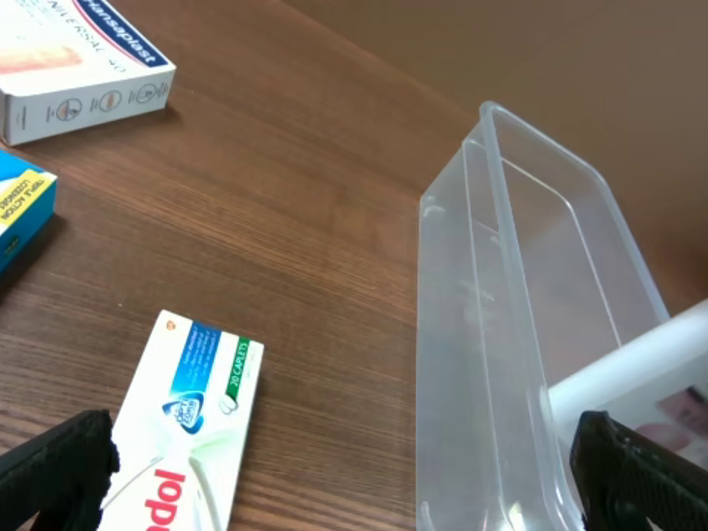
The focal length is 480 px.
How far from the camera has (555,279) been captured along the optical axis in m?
0.379

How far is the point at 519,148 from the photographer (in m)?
0.377

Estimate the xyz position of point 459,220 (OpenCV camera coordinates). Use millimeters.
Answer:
(72, -31, 331)

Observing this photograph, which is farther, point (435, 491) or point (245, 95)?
point (245, 95)

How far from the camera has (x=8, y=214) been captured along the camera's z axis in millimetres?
199

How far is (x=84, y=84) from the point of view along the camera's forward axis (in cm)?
25.4

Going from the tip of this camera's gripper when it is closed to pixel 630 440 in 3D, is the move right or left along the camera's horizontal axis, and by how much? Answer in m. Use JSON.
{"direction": "right", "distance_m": 0.048}

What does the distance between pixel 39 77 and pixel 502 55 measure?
0.488m

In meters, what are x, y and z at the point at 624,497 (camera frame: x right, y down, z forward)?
(0.045, 0.039, 0.080)

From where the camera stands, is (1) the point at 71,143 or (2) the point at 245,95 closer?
(1) the point at 71,143

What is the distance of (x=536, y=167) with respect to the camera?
38.7cm

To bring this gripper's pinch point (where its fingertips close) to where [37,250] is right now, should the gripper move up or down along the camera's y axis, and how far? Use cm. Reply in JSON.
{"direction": "up", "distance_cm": 4.1}

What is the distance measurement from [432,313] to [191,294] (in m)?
0.152

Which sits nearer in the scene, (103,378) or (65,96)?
(103,378)

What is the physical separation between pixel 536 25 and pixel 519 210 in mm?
266

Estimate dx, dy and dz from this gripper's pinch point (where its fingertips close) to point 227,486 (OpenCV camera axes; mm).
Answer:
(-47, 52, 90)

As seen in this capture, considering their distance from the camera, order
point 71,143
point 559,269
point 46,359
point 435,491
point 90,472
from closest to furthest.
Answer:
point 90,472
point 46,359
point 435,491
point 71,143
point 559,269

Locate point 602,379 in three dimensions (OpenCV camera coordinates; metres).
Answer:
(0.103, 0.047, 0.199)

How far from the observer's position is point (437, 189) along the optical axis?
1.286 ft

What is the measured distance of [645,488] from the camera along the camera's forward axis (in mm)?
74

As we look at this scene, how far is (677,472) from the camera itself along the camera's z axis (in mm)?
68

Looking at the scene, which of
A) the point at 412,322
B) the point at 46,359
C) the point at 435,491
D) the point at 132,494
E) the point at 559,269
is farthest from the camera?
the point at 559,269

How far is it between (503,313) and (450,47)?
427 millimetres

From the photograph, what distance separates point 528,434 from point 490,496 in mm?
32

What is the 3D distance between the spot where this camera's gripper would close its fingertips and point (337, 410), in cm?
16.8

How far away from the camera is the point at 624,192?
701 millimetres

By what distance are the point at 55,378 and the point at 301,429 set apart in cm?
11.3
